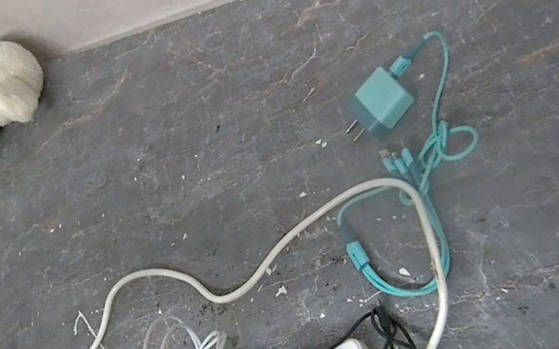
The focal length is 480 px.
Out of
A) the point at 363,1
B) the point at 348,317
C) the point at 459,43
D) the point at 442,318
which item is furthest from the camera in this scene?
the point at 363,1

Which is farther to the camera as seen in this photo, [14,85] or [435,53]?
[14,85]

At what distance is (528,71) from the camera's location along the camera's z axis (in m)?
0.420

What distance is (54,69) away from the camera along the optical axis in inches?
29.75

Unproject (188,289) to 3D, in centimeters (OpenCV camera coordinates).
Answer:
(-9.4, 11.1, 47.9)

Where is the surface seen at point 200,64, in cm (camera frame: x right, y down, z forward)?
(-10.0, -12.4, 60.8)

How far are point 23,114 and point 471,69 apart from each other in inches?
22.06

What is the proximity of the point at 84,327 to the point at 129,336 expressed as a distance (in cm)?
6.7

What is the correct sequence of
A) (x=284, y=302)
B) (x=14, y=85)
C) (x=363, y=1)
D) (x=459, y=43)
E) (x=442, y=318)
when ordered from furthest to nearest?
1. (x=14, y=85)
2. (x=363, y=1)
3. (x=459, y=43)
4. (x=284, y=302)
5. (x=442, y=318)

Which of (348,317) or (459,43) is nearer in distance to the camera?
(348,317)

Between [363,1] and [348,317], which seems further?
[363,1]

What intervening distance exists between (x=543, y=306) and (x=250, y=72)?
14.58 inches

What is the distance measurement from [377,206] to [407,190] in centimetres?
3.5

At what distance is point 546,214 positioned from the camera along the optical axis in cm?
36.6

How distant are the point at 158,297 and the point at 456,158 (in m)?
0.316

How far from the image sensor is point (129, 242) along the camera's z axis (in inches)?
21.26

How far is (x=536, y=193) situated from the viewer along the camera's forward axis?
1.234 feet

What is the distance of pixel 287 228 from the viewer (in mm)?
459

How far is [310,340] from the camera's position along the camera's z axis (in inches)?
15.90

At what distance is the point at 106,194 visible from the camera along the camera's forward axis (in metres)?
0.590

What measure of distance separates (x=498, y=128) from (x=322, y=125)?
6.36 inches

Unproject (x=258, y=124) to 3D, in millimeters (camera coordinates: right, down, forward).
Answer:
(-24, -48, 528)

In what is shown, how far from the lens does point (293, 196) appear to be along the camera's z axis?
47.1 centimetres
